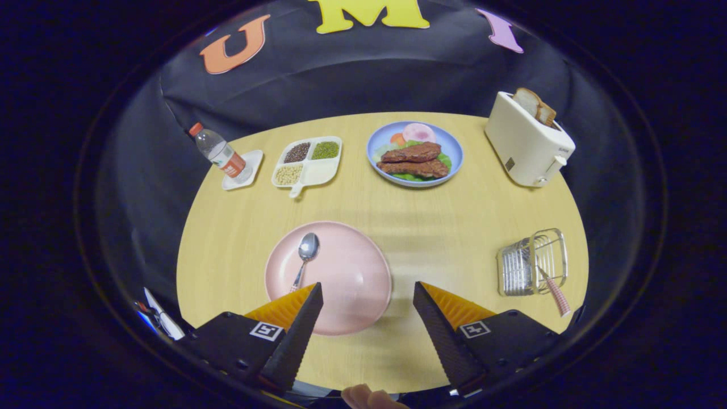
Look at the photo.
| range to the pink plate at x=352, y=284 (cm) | 26.4 |
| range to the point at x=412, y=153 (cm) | 33.4 |
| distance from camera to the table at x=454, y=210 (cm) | 31.4 |
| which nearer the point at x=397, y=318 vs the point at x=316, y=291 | point at x=316, y=291 |
